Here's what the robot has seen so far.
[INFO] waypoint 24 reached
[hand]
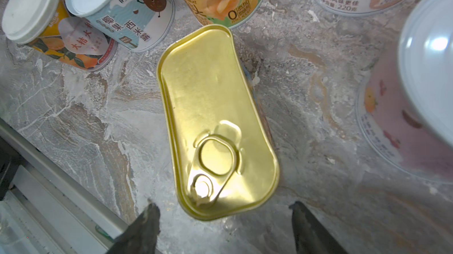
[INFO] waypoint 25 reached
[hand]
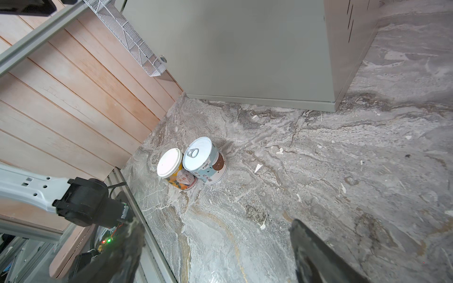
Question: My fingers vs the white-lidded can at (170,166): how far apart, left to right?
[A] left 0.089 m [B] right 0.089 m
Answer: A

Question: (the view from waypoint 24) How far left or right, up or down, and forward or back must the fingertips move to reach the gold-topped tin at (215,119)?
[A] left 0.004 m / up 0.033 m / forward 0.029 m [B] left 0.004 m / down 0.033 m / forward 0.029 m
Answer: A

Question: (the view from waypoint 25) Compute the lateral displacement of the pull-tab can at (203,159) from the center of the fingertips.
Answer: left 0.020 m

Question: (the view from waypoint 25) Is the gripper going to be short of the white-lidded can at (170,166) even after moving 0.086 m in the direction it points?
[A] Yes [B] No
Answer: A

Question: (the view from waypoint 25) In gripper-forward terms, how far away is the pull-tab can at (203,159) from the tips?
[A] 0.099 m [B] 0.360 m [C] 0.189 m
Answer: C

